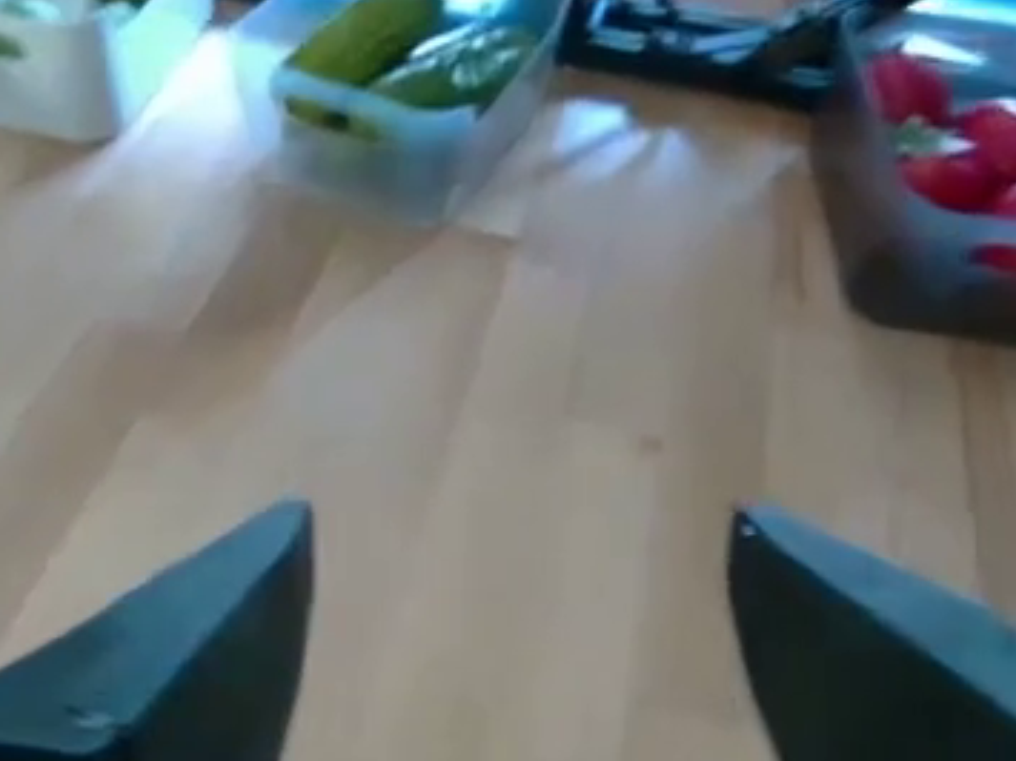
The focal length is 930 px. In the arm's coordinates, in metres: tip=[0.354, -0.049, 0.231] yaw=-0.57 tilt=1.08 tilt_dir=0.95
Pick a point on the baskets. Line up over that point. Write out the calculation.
Baskets: pixel (422, 153)
Going straight down, the gripper lands: below the picture
Gap right in the picture ≈ -0.003 m
Gap up in the picture ≈ 0.344 m
Picture right, in the arm's axes = (cos(yaw), sin(yaw)) = (cos(-0.57), sin(-0.57)) = (0.842, -0.540)
Picture up, in the arm's axes = (-sin(yaw), cos(yaw)) = (0.540, 0.842)
Move = gap right × picture right + gap up × picture up = -0.003 × (0.842, -0.540) + 0.344 × (0.540, 0.842) = (0.183, 0.291) m
Target = tip + move = (0.354, -0.049) + (0.183, 0.291) = (0.537, 0.242) m
Distance to move = √(0.183² + 0.291²) = 0.344 m
Already lined up (within 0.02 m)? 0.344 ≥ 0.02, so no
